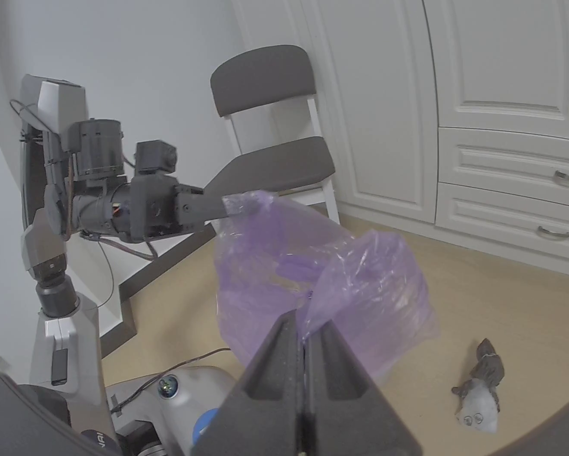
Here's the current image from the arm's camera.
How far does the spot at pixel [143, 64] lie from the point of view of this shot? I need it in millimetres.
Roughly 748mm.
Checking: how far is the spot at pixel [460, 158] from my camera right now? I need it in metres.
The depth is 0.516m.
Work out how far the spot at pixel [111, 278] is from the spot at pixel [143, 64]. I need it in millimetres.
About 1017mm.
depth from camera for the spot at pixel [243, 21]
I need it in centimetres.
Roughly 74.3cm from the viewpoint.
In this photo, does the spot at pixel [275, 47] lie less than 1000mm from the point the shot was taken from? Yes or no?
Yes.
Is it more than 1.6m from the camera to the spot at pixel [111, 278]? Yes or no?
No.
